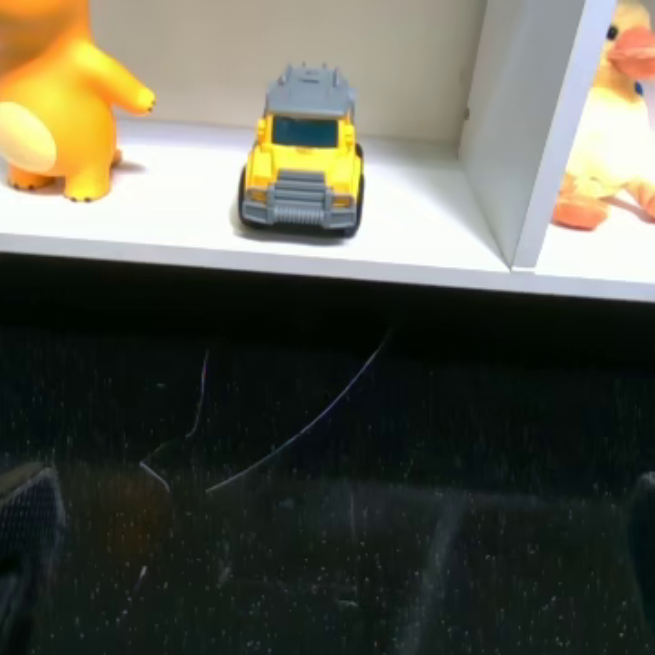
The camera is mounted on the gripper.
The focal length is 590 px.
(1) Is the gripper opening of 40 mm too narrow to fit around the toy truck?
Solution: Yes.
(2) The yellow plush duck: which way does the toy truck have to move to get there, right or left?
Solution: Right.
